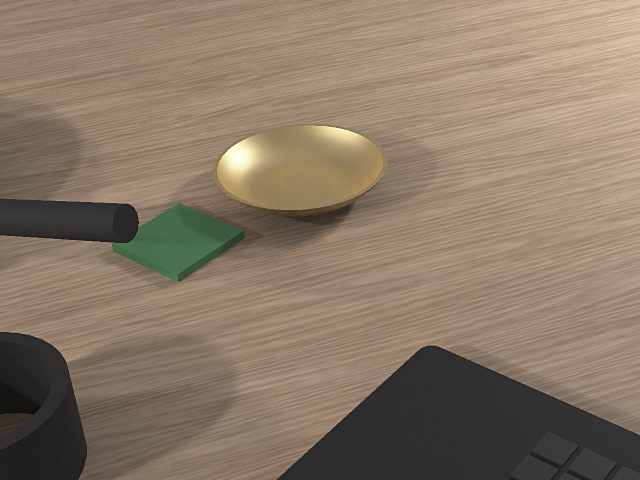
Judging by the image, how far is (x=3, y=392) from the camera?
21.24 inches

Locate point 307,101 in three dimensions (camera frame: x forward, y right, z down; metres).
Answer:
(0.838, -0.010, -0.111)

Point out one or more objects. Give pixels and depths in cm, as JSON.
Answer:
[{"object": "tile", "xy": [179, 242], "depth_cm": 66.5}]

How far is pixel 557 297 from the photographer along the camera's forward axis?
60.5cm

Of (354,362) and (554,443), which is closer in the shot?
(554,443)

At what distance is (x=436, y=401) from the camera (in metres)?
0.52

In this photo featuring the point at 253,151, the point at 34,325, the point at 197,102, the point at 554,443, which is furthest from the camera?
the point at 197,102

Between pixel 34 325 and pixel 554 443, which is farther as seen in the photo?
pixel 34 325

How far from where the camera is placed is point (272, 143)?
751 millimetres

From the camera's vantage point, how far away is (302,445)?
1.693ft

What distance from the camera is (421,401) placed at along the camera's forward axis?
520 millimetres

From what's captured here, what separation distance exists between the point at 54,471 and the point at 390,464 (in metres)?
0.16

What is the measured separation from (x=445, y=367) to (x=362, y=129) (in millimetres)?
295

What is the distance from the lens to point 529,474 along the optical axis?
474mm

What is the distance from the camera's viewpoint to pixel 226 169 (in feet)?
2.36

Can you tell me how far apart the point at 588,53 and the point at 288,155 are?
0.983 feet

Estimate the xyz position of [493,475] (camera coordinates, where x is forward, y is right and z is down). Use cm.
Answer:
(47.6, 7.9, 10.7)

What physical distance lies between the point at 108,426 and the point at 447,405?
6.79 inches
